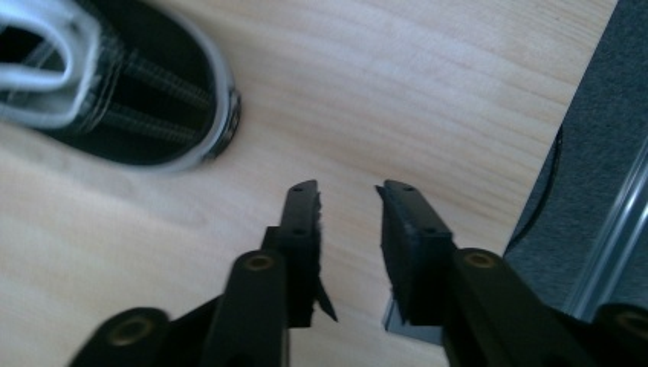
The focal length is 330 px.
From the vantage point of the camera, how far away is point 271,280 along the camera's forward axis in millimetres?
66

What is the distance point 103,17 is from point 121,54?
1.3 centimetres

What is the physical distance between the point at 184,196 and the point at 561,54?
19.8cm

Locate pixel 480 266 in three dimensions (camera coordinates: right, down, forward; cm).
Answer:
(3.3, 1.7, 6.9)

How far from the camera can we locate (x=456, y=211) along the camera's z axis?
0.542 feet

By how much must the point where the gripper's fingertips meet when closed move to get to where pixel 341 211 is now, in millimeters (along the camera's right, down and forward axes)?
(0, 8, 53)

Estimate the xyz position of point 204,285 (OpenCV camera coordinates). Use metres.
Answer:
(-0.061, 0.052, 0.168)

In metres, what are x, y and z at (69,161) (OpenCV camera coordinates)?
(-0.128, -0.011, 0.166)

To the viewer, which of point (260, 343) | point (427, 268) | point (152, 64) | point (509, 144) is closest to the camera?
point (260, 343)

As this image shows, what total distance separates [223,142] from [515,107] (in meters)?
0.14

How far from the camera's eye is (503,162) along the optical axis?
164 mm

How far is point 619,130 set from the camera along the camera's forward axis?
66.0 cm

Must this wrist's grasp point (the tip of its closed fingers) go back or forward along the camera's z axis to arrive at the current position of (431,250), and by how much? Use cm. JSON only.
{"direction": "back", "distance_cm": 3.9}

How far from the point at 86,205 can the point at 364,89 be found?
5.95 inches

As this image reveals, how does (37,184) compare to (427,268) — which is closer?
(427,268)

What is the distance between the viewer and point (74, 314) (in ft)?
0.56

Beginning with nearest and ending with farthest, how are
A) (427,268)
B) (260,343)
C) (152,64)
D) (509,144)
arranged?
(260,343) → (427,268) → (152,64) → (509,144)

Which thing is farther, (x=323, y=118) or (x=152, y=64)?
(x=323, y=118)

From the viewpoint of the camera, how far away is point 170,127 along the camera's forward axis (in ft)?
0.37

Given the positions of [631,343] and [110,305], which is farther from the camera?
[110,305]

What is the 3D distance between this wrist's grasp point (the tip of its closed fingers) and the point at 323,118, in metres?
0.07

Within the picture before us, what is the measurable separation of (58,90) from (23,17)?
0.95 inches

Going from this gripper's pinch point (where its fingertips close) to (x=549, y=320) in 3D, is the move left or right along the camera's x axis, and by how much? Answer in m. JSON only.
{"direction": "right", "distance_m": 0.028}

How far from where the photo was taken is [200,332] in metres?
0.06

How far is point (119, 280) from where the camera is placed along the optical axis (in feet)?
0.55

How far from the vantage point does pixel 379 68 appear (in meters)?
0.16

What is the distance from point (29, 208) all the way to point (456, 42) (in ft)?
0.75
